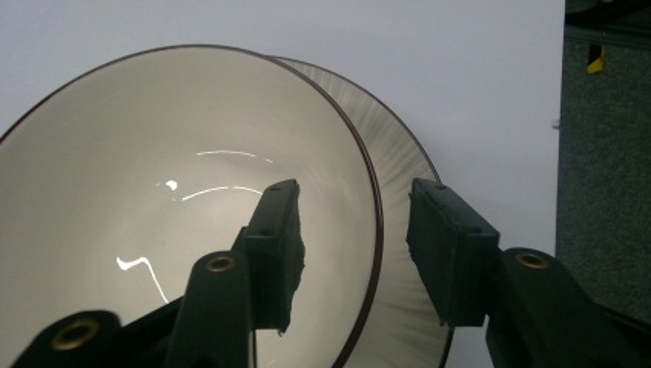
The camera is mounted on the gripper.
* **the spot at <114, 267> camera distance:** 0.164 meters
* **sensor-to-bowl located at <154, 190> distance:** 0.168 meters
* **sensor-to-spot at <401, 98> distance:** 0.181 meters
